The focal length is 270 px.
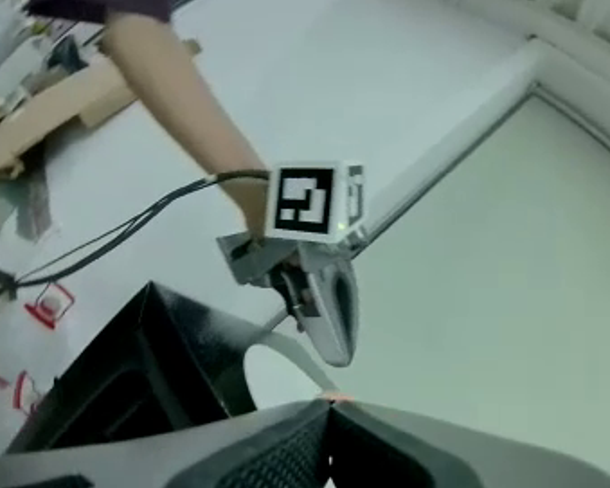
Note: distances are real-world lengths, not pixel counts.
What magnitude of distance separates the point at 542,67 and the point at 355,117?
3.321 ft

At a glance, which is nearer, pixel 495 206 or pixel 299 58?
pixel 495 206

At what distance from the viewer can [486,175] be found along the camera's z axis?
0.865 m

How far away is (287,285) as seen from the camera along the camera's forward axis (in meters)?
0.276

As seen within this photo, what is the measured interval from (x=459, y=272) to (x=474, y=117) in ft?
1.778

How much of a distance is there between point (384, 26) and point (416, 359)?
1432mm

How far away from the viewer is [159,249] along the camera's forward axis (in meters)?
0.863

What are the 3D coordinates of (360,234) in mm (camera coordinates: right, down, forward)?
(56, -9, 270)

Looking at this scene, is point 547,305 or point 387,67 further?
point 387,67

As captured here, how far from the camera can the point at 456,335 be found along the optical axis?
2.303 ft

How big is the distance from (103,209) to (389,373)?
4.192 feet

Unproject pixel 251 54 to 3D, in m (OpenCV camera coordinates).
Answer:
(-0.273, -0.915, 1.190)

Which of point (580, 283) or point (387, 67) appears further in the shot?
point (387, 67)

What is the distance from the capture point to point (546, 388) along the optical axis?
58.4cm

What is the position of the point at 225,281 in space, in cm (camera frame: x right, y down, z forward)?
(-22.1, 10.3, 74.5)

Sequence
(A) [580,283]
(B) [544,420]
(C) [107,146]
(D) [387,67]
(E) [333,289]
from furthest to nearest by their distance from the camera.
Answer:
(C) [107,146] > (D) [387,67] > (A) [580,283] > (B) [544,420] > (E) [333,289]

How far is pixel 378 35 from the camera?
1.062m

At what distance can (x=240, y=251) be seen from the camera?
293 mm

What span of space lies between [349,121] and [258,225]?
736 millimetres

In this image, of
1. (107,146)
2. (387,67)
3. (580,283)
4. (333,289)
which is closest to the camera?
(333,289)

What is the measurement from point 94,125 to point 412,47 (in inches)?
67.51

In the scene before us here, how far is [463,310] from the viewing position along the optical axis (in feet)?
2.369

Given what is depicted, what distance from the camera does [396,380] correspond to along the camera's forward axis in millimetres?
693
